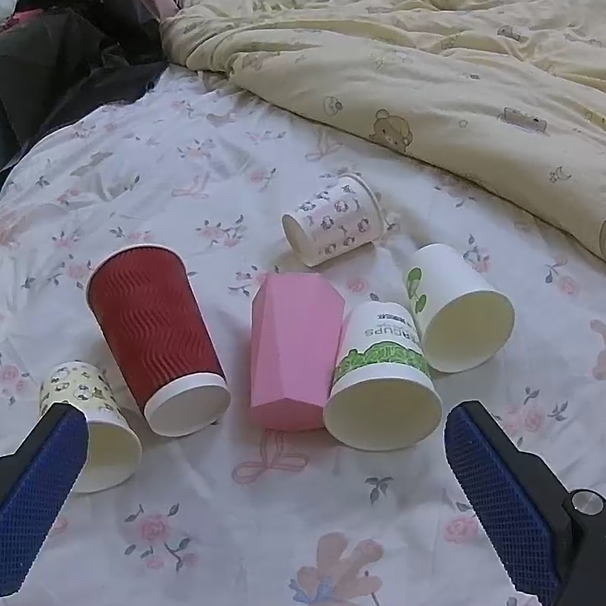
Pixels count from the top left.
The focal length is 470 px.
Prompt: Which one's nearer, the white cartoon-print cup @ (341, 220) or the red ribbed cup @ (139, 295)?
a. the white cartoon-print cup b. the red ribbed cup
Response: b.

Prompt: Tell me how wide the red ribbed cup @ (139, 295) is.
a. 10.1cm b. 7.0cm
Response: b.

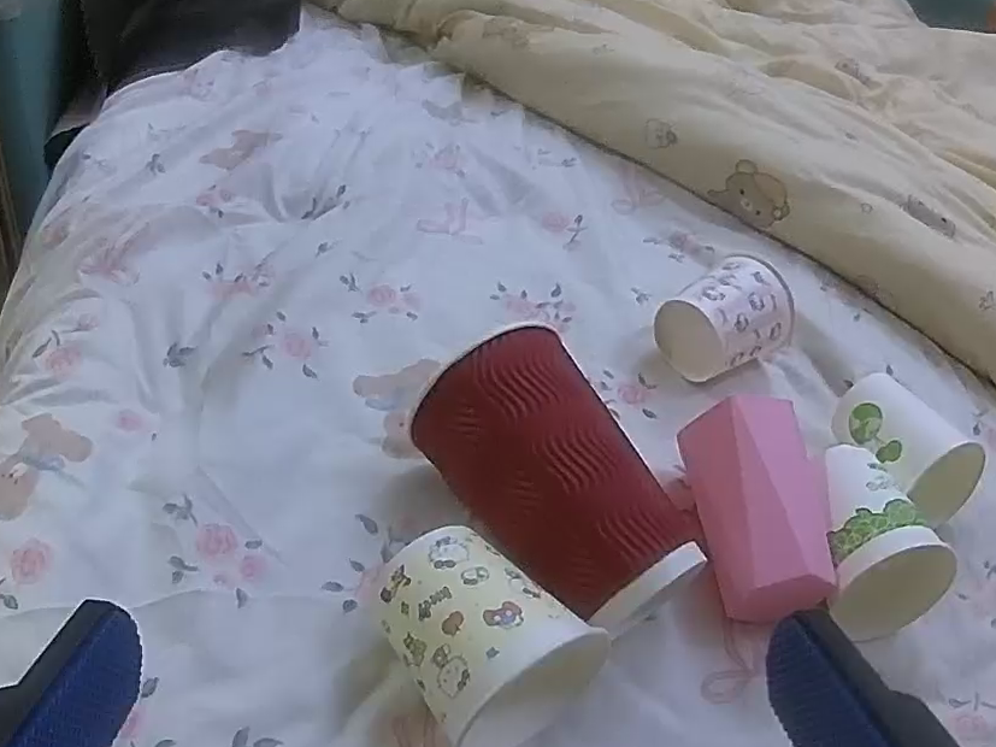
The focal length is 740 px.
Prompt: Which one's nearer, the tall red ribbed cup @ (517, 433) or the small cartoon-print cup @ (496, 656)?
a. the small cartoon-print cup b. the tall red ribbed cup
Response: a.

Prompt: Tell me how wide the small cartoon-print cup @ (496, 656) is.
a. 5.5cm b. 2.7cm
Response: a.

